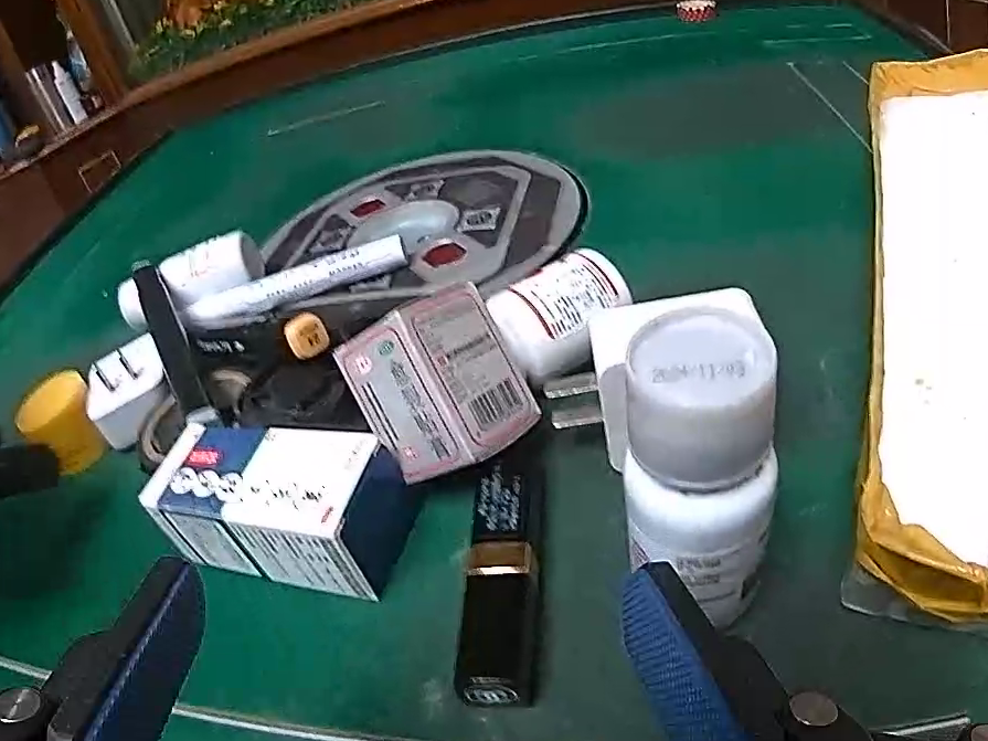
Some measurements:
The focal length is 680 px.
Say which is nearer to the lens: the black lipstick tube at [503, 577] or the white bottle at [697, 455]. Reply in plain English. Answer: Looking at the black lipstick tube at [503, 577] and the white bottle at [697, 455], what sits nearer the lens is the white bottle.
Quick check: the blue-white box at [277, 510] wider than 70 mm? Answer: No
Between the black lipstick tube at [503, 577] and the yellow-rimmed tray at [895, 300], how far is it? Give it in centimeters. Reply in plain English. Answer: In the real scene, the yellow-rimmed tray at [895, 300] and the black lipstick tube at [503, 577] are separated by 16.7 cm, point to point.
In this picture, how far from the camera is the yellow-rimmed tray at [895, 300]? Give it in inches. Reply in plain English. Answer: The distance from the camera to the yellow-rimmed tray at [895, 300] is 7.6 in.
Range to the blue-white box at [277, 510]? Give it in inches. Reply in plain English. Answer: The depth of the blue-white box at [277, 510] is 7.2 in.
